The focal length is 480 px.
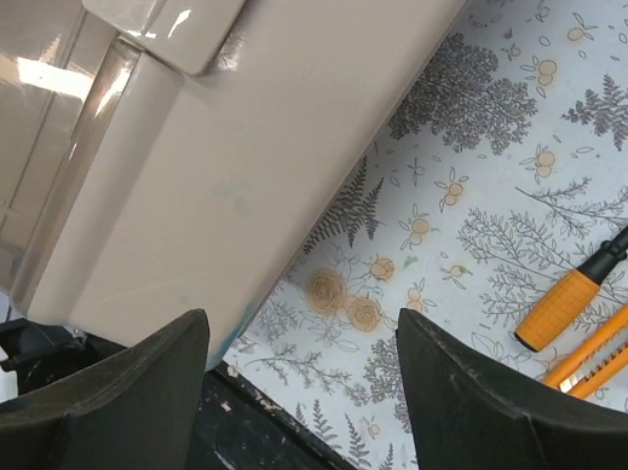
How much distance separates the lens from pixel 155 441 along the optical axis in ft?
0.320

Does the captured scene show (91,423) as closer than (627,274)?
Yes

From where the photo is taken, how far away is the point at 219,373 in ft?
1.541

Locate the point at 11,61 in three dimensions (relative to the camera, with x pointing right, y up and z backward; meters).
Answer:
(-0.153, 0.088, -0.239)

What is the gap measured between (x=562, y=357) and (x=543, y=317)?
0.114 ft

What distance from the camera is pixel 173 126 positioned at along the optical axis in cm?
21.9

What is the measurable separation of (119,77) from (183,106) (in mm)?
31

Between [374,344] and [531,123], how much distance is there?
19.4 cm

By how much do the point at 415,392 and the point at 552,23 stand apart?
11.46 inches

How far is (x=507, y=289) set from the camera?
0.319 m

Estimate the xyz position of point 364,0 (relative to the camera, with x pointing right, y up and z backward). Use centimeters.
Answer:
(2.0, 9.4, -19.4)

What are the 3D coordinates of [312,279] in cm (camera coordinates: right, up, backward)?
(-0.1, -3.9, -40.6)

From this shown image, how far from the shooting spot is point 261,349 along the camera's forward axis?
1.417ft

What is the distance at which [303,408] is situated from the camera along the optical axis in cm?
40.2

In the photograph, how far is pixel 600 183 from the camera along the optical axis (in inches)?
11.58

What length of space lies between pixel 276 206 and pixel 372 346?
18.9cm

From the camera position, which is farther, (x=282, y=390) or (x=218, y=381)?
(x=218, y=381)

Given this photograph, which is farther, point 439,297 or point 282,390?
point 282,390

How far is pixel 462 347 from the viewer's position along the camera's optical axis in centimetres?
11.0

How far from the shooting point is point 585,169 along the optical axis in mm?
299

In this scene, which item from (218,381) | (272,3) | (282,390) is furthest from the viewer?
(218,381)

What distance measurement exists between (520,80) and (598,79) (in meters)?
0.045

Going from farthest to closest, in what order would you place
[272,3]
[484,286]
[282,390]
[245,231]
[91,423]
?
[282,390] > [484,286] > [245,231] > [272,3] > [91,423]
